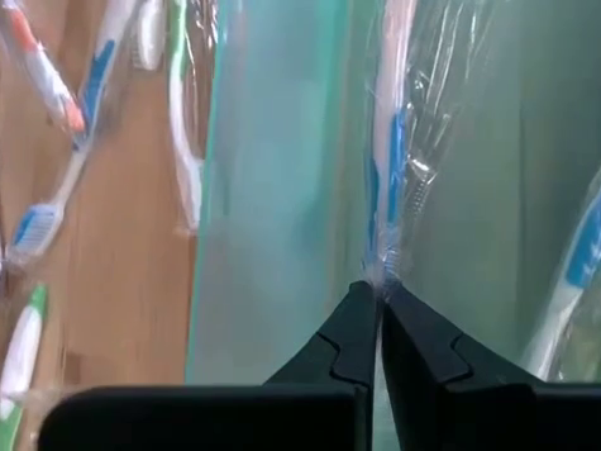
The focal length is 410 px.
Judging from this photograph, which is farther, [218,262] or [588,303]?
[218,262]

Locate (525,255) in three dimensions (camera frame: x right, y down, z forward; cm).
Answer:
(7.2, 0.9, 12.4)

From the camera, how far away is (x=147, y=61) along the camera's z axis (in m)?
0.210

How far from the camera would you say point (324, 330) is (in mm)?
76

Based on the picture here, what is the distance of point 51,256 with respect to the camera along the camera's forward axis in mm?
237

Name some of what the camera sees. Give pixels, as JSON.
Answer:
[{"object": "wrapped brush", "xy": [387, 148]}]

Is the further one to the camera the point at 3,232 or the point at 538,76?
the point at 3,232

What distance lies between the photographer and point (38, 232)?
0.235 m

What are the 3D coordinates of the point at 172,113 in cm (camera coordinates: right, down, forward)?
(-5.7, -5.1, 19.3)

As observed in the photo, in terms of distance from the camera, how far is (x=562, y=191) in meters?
0.121

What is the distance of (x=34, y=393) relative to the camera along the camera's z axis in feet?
0.763

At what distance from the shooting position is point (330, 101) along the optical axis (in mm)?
163

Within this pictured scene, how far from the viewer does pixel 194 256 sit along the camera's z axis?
0.189 m

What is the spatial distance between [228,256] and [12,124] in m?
0.184

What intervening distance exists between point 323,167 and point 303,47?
5.2 centimetres

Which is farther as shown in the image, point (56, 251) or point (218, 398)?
point (56, 251)

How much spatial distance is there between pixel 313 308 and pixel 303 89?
3.43 inches

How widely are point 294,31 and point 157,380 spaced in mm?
165
